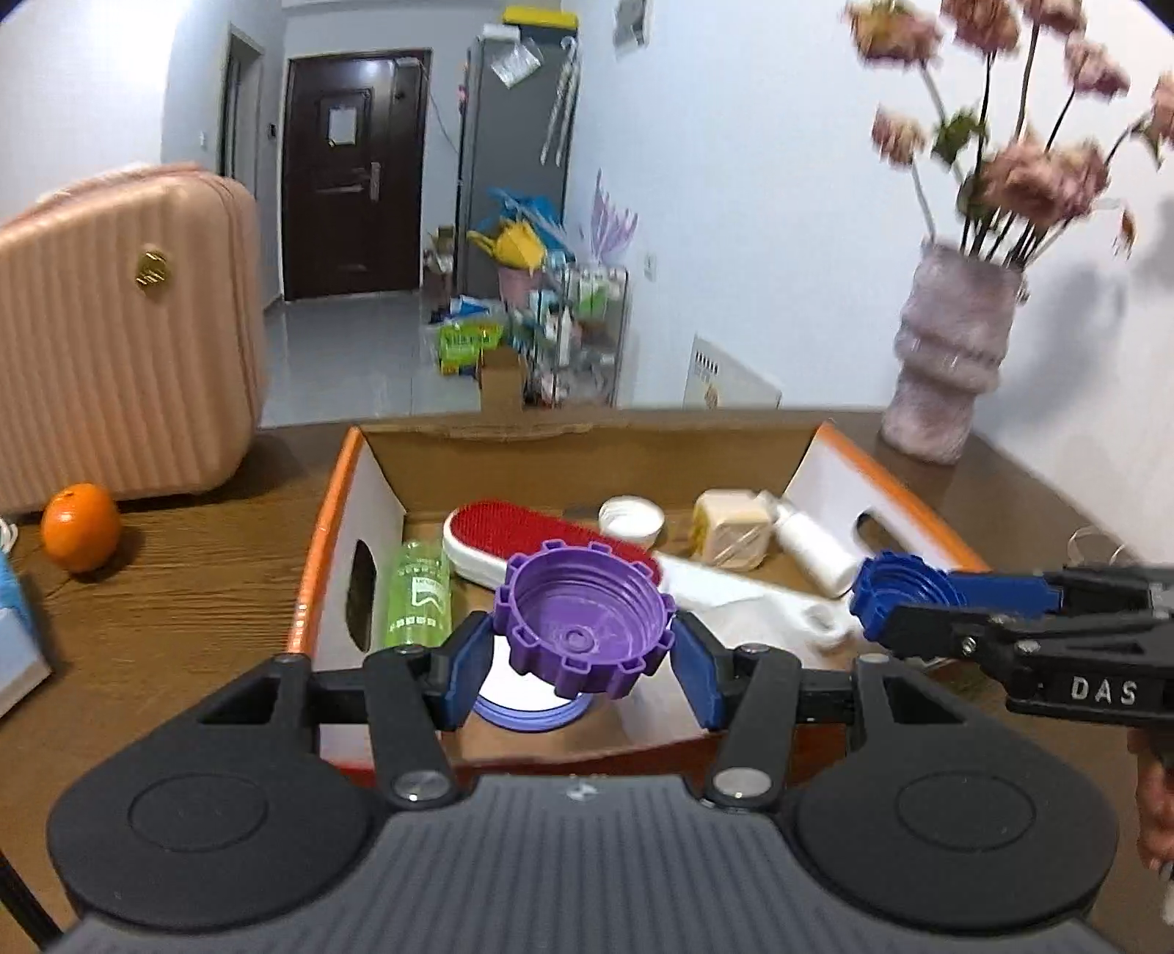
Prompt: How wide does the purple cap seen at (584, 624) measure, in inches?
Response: Roughly 1.9 in.

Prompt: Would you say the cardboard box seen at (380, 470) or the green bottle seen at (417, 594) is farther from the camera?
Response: I think the cardboard box.

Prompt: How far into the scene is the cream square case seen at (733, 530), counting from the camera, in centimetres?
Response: Depth: 31.7 cm.

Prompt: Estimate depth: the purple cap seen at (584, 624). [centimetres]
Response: Maybe 15.9 cm.

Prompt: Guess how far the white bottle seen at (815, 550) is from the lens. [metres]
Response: Depth: 0.324 m.

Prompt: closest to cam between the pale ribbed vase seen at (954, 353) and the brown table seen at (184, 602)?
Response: Looks like the brown table.

